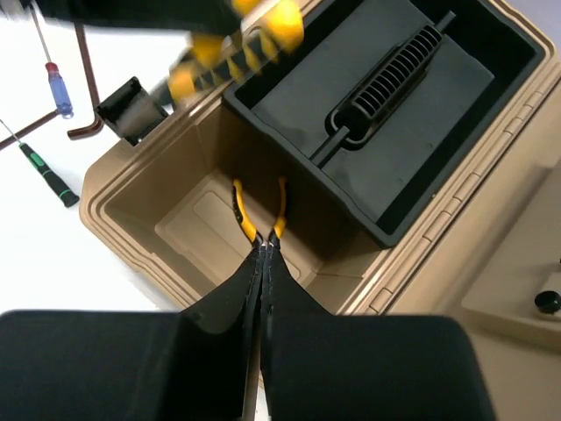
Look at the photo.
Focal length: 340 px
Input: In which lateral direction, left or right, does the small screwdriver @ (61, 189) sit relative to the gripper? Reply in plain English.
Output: Relative to the end effector, the small screwdriver @ (61, 189) falls on the left.
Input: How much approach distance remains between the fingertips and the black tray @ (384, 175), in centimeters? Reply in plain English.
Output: Measured along the approach axis, the fingertips are short of the black tray @ (384, 175) by 17.8 centimeters.
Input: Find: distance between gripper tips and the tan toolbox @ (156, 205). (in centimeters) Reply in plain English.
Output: From the end effector fingertips to the tan toolbox @ (156, 205) it is 26.8 centimeters.
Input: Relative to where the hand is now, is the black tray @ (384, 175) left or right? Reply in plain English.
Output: The black tray @ (384, 175) is positioned to the gripper's right.
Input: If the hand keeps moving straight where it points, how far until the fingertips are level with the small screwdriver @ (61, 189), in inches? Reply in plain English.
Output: Moving straight along its axis, the tool tip reaches the level of the small screwdriver @ (61, 189) after 8.3 inches.
